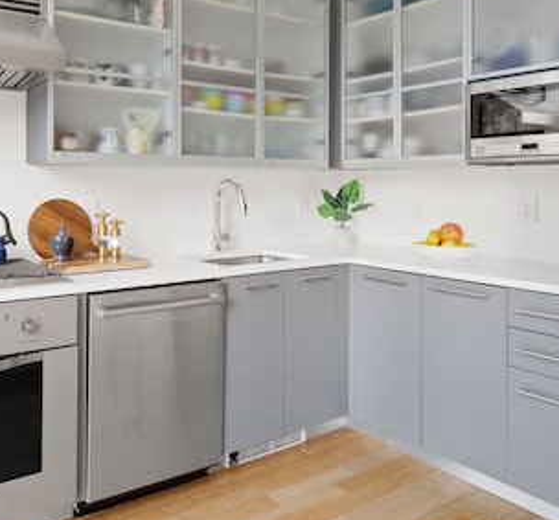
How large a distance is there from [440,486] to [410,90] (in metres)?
1.86

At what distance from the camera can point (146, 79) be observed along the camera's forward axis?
2663mm

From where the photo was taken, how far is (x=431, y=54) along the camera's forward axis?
301cm

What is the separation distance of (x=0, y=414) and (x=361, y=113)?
2.39m

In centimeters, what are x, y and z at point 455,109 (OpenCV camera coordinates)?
(82, -73, 293)

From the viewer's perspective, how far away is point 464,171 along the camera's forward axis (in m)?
3.30

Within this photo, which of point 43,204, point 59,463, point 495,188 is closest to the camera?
point 59,463

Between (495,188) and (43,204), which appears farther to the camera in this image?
(495,188)

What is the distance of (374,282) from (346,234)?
28.8 inches

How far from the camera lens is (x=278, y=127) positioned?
3.24 m

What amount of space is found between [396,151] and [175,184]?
1168mm

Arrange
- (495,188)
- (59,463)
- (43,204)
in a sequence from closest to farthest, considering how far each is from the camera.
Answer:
(59,463) < (43,204) < (495,188)

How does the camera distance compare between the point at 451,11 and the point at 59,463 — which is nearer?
the point at 59,463

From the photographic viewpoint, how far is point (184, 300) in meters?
2.45

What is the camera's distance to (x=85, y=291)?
218 centimetres

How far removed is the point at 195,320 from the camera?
8.19ft

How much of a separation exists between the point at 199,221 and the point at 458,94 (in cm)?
145

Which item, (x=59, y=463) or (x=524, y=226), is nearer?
(x=59, y=463)

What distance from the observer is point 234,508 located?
249 cm

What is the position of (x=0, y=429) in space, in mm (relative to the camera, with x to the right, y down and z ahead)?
(-977, 586, 2040)

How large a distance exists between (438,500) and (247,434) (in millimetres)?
826

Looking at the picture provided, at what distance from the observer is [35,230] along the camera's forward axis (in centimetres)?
260

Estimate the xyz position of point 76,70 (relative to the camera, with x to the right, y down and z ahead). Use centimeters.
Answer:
(-88, -82, 244)
